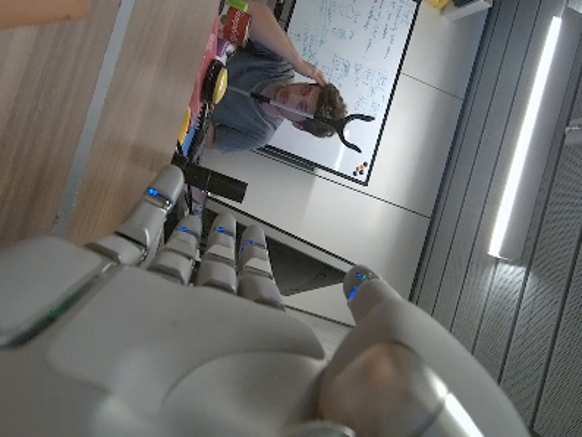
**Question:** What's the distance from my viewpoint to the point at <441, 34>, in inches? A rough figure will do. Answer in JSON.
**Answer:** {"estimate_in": 95}

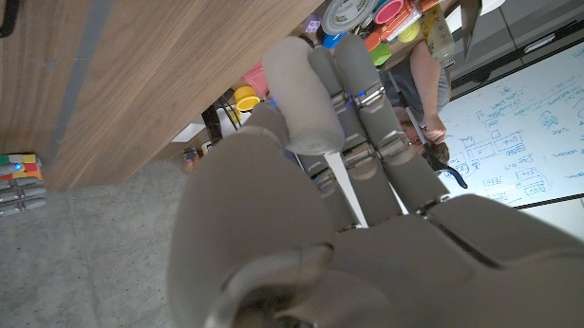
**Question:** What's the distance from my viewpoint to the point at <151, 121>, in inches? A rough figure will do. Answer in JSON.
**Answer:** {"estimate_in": 21}

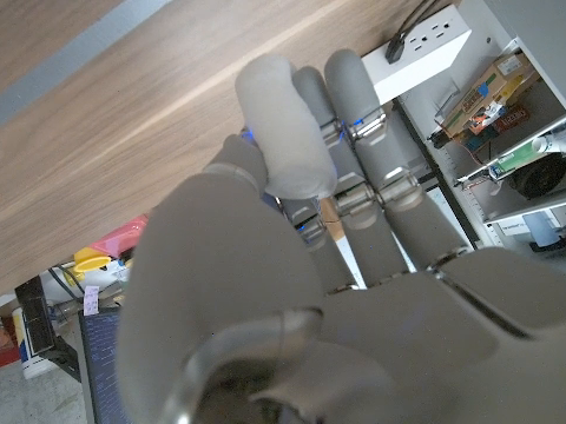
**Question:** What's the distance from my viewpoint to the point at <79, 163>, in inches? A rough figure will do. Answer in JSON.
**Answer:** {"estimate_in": 12}

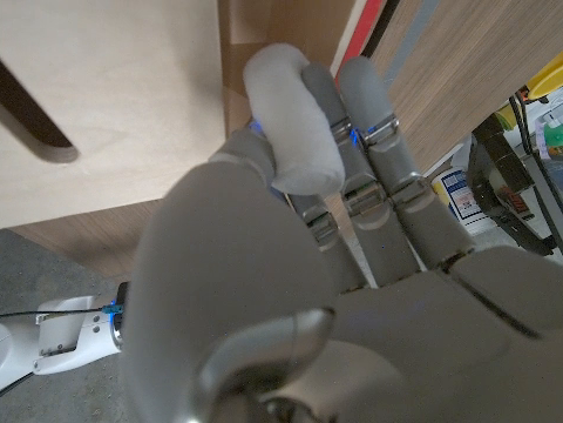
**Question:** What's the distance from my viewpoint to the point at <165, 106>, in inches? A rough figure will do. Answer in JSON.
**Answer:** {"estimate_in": 5}

